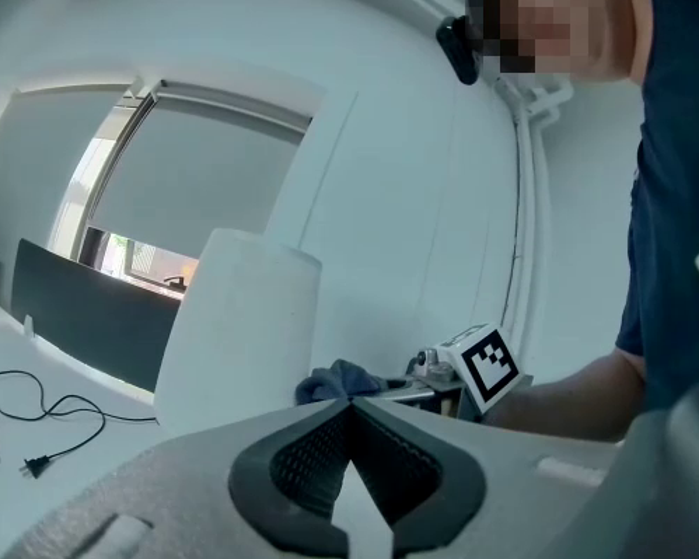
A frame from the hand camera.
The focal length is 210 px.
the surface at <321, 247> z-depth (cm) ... 59
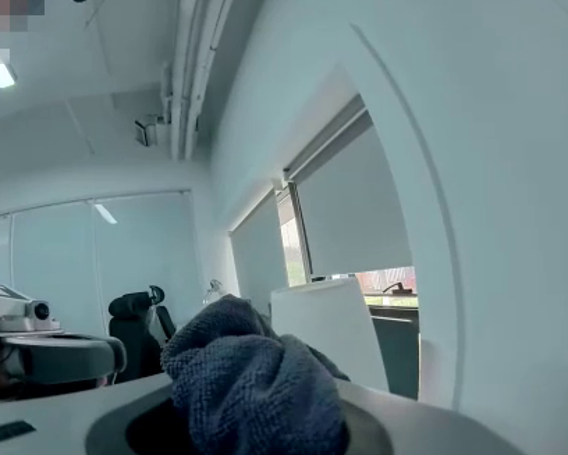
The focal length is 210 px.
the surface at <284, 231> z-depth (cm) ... 138
